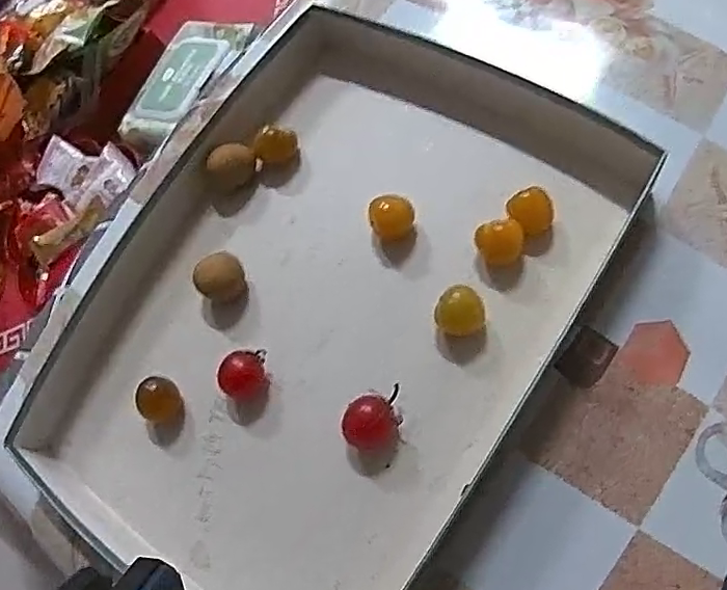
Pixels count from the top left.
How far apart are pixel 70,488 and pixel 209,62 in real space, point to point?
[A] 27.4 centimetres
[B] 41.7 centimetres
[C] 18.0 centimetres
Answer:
[B] 41.7 centimetres
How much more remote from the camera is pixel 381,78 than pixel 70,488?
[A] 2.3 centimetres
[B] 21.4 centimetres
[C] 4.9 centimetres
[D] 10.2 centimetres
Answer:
[C] 4.9 centimetres
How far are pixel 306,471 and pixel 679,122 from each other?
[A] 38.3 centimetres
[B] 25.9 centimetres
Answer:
[B] 25.9 centimetres
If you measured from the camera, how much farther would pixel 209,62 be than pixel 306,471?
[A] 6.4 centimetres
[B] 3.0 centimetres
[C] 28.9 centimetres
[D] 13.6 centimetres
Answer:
[C] 28.9 centimetres
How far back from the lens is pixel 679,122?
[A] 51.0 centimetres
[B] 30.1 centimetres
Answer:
[B] 30.1 centimetres
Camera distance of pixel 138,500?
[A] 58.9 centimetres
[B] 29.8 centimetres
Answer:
[B] 29.8 centimetres
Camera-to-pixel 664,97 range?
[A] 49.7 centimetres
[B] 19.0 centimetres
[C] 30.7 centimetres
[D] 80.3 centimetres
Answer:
[C] 30.7 centimetres
